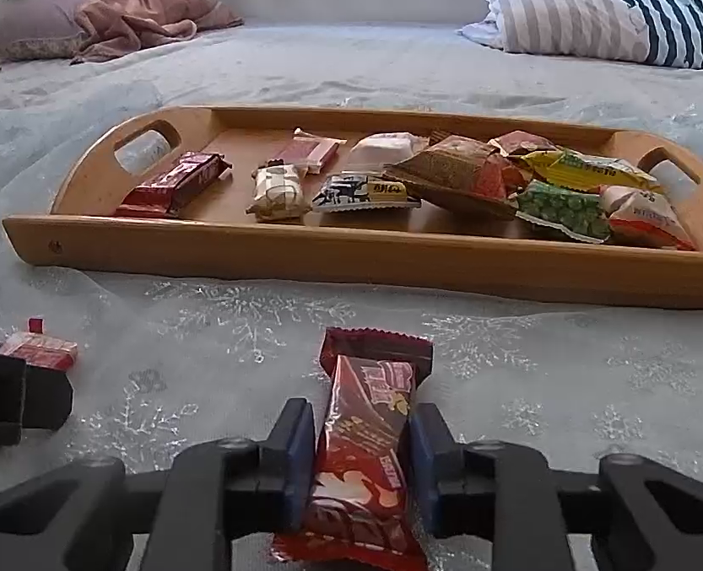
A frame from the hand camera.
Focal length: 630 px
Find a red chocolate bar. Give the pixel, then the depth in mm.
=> (363, 455), 128 mm
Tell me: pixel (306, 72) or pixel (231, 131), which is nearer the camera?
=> pixel (231, 131)
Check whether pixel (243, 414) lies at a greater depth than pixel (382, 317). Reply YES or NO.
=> NO
